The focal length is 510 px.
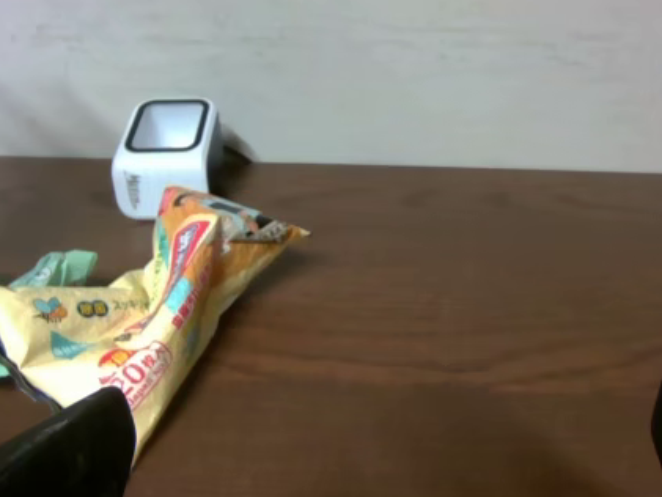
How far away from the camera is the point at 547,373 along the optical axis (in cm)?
31.7

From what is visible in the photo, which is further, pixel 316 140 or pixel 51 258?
pixel 316 140

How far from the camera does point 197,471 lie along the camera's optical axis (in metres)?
0.28

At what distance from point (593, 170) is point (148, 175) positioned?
487 mm

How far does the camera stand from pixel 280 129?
607mm

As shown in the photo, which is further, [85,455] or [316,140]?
[316,140]

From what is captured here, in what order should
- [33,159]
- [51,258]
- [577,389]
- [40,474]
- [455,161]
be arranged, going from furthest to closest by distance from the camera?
[33,159] > [455,161] > [51,258] > [577,389] > [40,474]

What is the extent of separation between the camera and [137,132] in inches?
20.32

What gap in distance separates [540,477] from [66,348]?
26.8 cm

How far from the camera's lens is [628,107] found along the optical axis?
1.741 feet

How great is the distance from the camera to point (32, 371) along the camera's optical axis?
282 millimetres

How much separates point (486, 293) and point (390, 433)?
153mm

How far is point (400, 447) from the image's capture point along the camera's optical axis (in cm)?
28.0

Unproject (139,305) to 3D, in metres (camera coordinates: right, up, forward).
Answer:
(-0.127, -0.038, 0.357)

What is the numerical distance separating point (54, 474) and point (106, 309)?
0.919ft

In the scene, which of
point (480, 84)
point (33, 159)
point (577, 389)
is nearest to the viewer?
point (577, 389)

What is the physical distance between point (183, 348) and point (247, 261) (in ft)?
0.26

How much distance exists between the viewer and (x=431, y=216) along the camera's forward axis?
50.1 cm

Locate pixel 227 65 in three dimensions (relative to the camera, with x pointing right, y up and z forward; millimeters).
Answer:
(-113, 202, 575)

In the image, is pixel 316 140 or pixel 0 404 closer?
pixel 0 404

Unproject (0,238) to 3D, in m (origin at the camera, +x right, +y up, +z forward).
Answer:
(-0.305, 0.010, 0.506)

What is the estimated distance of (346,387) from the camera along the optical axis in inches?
12.58

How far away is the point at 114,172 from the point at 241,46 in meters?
0.19
